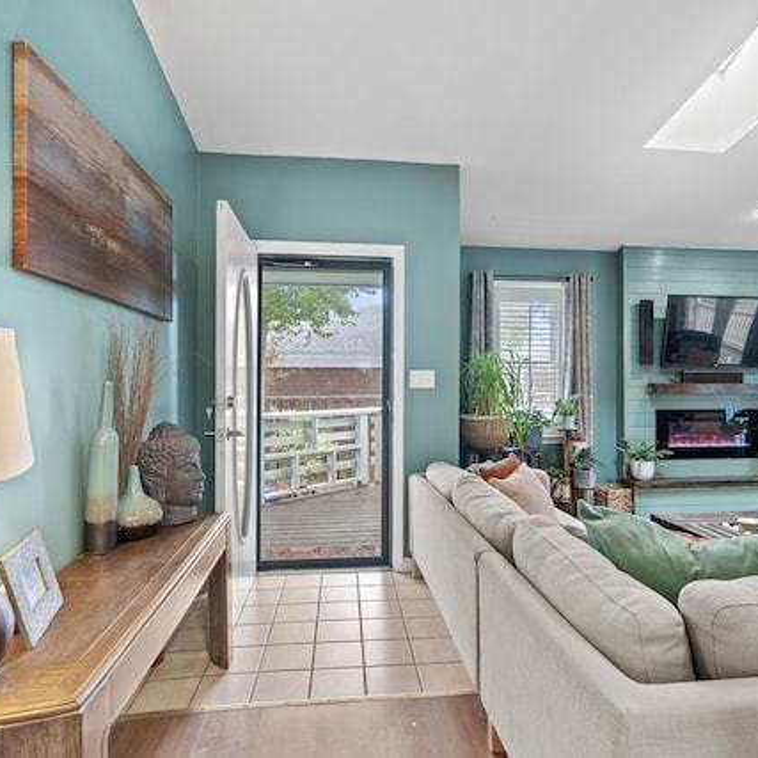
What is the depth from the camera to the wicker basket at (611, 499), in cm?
478.5
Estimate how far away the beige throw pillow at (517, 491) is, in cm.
244.9
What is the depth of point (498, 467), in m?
2.605
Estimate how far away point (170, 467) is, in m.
1.888
